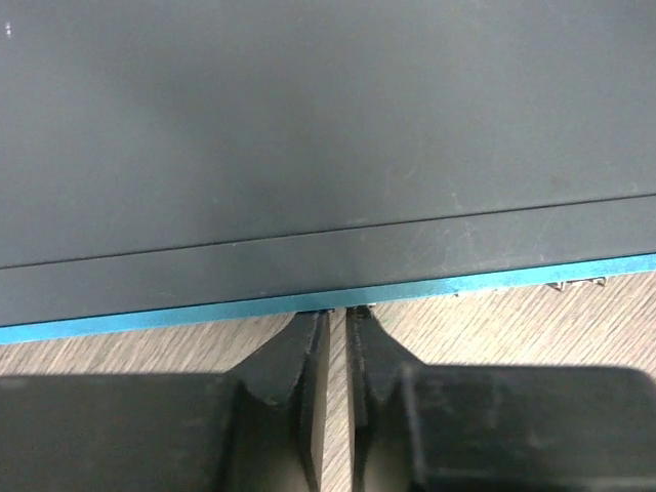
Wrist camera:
Which of the spot at (502, 347) or the spot at (378, 291) is the shorter distance from the camera? The spot at (378, 291).
What distance is the spot at (509, 268) from the camera at in inches? 4.5 inches.
What distance is the spot at (612, 127) from the camera at in inches? 4.2 inches.
Length of the straight line joining the spot at (612, 127) and the spot at (95, 323) in inches? 5.6 inches.
